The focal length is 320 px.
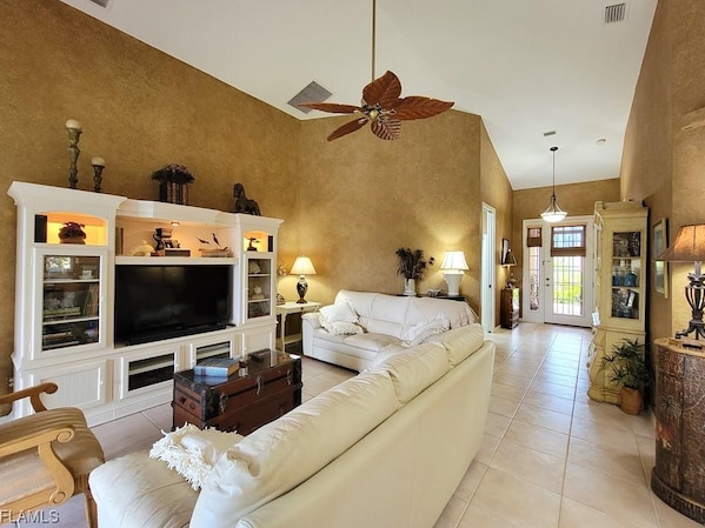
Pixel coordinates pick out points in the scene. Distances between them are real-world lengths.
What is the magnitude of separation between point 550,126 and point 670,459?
4454 millimetres

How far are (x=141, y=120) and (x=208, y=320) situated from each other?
2443 millimetres

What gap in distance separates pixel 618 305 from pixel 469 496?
2.65 metres

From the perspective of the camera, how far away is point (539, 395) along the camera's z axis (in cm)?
344

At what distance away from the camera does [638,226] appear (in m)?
3.28

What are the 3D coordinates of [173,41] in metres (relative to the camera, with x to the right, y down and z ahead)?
(-2.07, -2.56, 3.66)

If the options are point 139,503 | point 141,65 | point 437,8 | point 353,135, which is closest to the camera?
point 139,503

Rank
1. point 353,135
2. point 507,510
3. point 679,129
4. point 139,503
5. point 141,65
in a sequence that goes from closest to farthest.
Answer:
point 139,503 → point 507,510 → point 679,129 → point 141,65 → point 353,135

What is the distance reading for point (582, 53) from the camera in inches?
131

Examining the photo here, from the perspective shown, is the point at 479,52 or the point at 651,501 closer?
the point at 651,501

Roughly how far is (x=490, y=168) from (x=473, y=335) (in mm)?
4165

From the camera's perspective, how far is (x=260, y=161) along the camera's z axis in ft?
16.7

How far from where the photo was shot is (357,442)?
1.14m

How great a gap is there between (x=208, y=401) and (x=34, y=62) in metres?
3.50

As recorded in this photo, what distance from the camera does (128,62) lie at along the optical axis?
3.52 m

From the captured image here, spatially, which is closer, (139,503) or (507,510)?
(139,503)

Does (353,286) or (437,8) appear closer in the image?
(437,8)

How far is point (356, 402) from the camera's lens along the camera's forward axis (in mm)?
1186

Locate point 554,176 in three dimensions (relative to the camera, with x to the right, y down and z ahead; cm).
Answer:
(426, -184, 685)

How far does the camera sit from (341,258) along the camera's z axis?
5755 millimetres

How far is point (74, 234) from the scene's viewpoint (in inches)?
112

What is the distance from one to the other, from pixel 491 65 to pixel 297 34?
2.20 metres

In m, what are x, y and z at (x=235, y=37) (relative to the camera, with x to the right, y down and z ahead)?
(-1.32, -2.56, 3.59)
